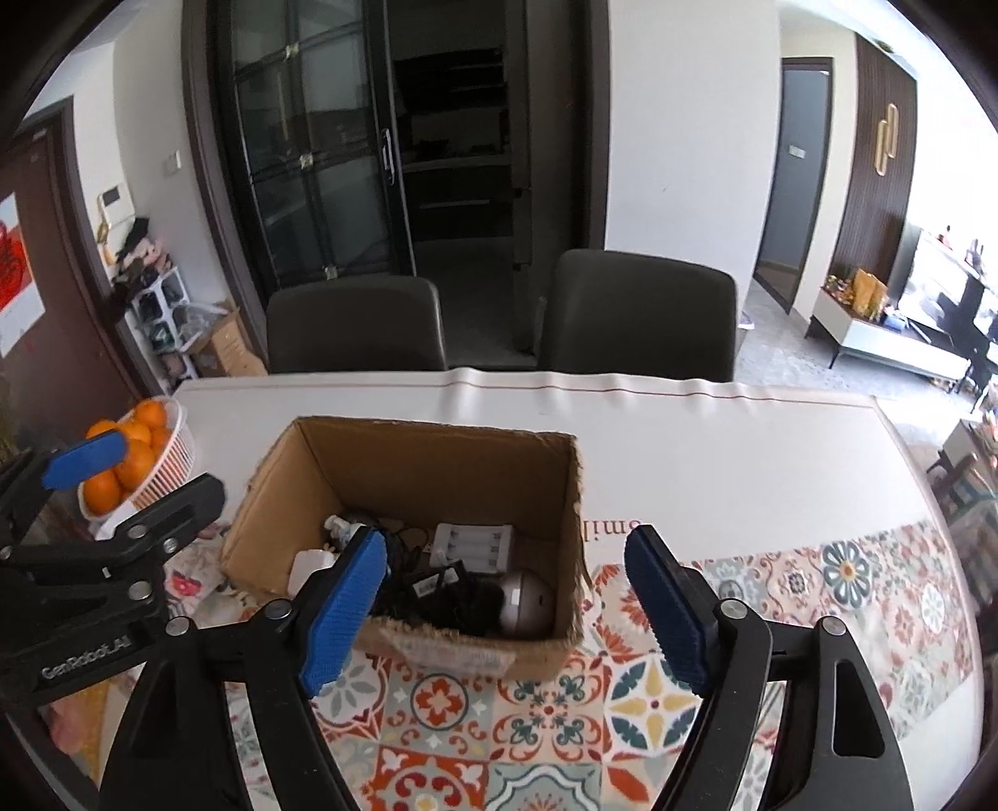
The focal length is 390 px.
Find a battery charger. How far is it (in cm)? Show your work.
Location: (474, 544)
Edges: (428, 547), (511, 550)
Span in pixels = sqrt((511 - 428)^2 + (550 - 547)^2) = 83 px
Actual span ≈ 7.8 cm
Depth = focal length * actual span / span in pixels = 390 * 7.8 / 83 = 36.7 cm
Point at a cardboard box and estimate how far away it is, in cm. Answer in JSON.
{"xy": [400, 537], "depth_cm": 35.3}
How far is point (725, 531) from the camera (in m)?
0.366
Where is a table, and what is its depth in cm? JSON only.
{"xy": [718, 450], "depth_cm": 44.9}
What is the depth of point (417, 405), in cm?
52.9
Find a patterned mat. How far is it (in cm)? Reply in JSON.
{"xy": [562, 705], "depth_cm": 26.0}
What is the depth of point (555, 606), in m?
0.313
